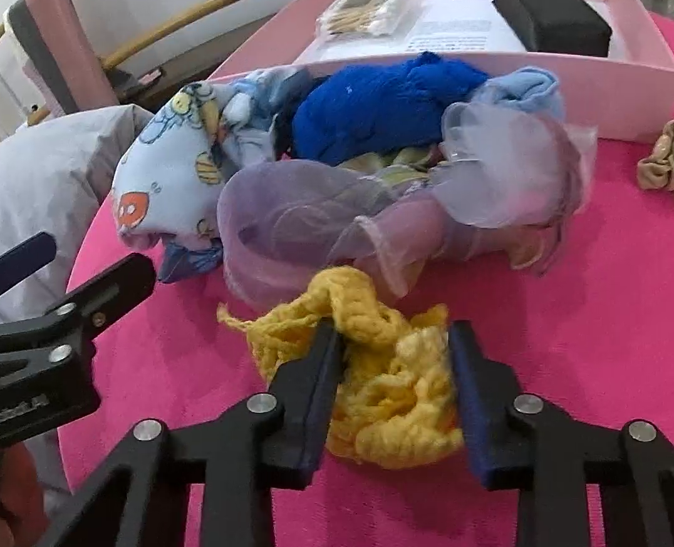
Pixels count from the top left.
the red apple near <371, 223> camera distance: not in frame
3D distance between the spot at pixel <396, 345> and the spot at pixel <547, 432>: 5.2 cm
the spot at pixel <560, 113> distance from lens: 12.4 cm
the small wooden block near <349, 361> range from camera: no small wooden block in view
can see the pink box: yes
